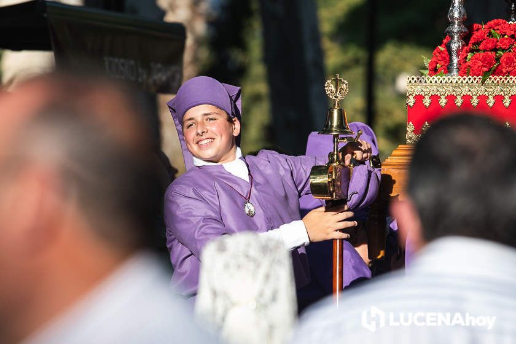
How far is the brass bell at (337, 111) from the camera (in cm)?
733.6
